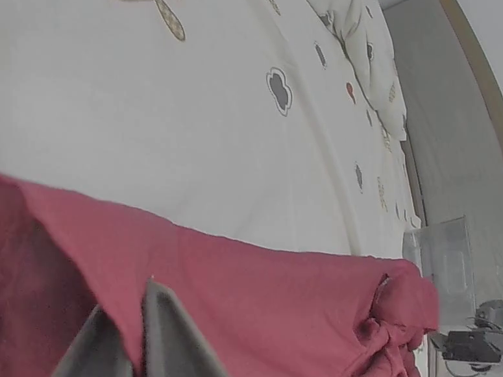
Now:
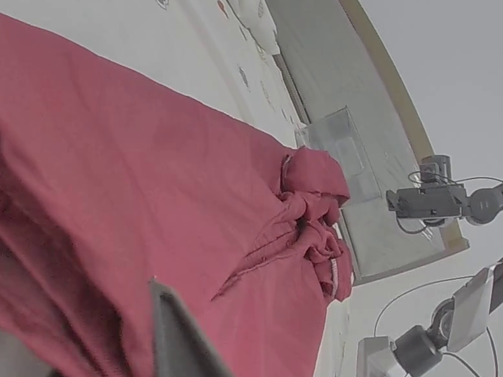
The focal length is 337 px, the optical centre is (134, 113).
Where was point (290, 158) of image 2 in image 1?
[388, 279]
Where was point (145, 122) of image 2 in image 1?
[228, 279]
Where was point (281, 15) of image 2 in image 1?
[414, 93]
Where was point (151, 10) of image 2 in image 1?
[270, 121]
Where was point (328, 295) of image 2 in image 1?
out of view
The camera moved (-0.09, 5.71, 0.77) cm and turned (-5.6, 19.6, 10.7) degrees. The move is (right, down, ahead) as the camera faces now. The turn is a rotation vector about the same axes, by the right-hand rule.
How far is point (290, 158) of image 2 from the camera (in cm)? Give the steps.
In image 1: (388, 279)
Lens distortion: too large to triangulate
Depth ≈ 41.3 cm
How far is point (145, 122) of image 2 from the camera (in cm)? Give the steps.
In image 1: (228, 279)
Lens distortion: too large to triangulate
Depth ≈ 16.2 cm
